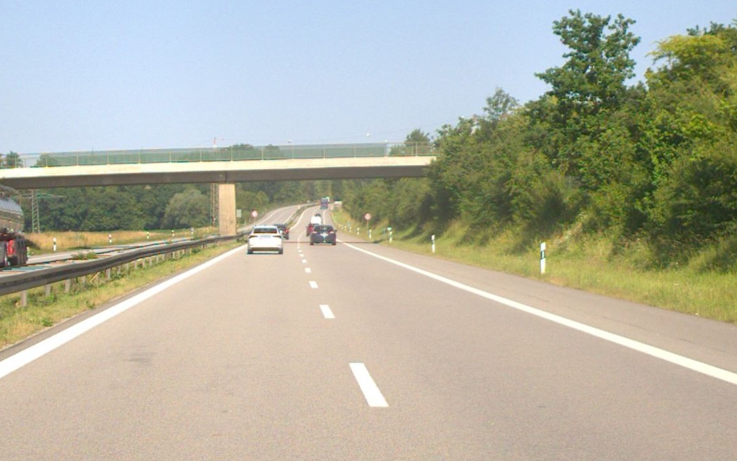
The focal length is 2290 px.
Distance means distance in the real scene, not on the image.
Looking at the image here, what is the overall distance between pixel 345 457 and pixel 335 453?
1.19ft

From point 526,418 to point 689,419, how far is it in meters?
1.26

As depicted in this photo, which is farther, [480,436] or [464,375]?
[464,375]

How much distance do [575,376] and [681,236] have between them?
4310 cm

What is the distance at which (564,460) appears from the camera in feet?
48.0

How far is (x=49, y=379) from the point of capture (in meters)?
21.8

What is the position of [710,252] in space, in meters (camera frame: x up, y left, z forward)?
(-0.59, -9.21, 61.78)

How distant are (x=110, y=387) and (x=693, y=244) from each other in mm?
44475

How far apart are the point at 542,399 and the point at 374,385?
6.81ft

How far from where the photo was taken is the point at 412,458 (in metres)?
14.6

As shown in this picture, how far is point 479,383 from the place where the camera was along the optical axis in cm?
2167

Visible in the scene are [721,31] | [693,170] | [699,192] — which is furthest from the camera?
[721,31]

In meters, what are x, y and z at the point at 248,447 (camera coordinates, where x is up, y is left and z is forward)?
(-1.46, 0.81, 15.51)

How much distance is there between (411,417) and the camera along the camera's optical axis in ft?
57.8

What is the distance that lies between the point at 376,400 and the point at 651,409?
232 cm

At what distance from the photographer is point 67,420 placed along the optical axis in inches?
677

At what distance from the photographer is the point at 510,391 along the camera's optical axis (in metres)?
20.5

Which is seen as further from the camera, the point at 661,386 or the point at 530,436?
the point at 661,386

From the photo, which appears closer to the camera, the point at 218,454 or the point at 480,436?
the point at 218,454

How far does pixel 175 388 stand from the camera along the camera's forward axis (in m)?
20.8

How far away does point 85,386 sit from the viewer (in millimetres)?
20786

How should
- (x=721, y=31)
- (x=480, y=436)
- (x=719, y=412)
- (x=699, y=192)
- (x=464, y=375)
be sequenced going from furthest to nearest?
1. (x=721, y=31)
2. (x=699, y=192)
3. (x=464, y=375)
4. (x=719, y=412)
5. (x=480, y=436)

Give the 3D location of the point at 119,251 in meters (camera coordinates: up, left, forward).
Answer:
(-0.51, 6.17, 56.64)
